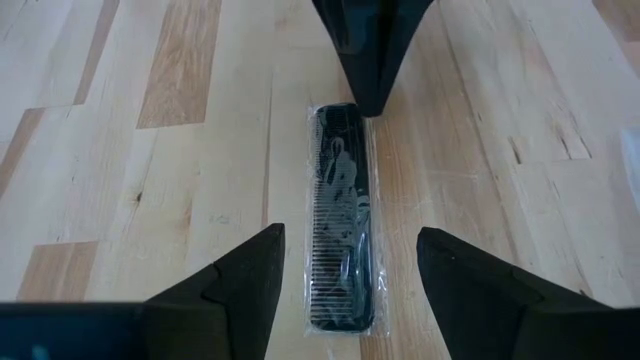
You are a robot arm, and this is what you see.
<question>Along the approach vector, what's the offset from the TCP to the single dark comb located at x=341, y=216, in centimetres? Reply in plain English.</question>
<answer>The gripper's remaining advance to be level with the single dark comb located at x=341, y=216 is 6 centimetres.</answer>
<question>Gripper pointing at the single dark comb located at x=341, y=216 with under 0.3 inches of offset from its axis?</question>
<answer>No</answer>
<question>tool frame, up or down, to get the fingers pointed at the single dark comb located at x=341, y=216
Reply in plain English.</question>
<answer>For pointing at the single dark comb located at x=341, y=216, the required vertical shift in gripper coordinates is down.</answer>
